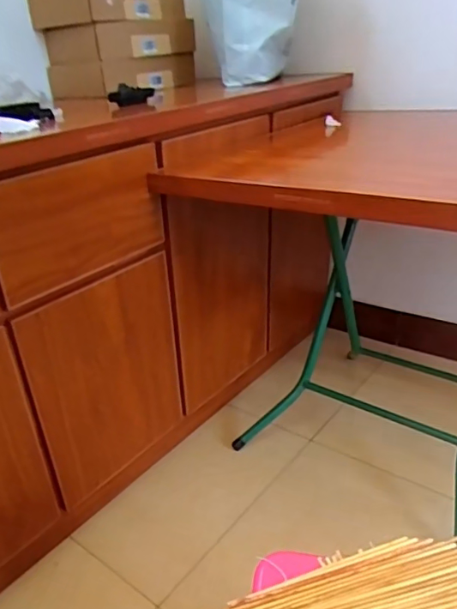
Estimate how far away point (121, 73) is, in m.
1.41
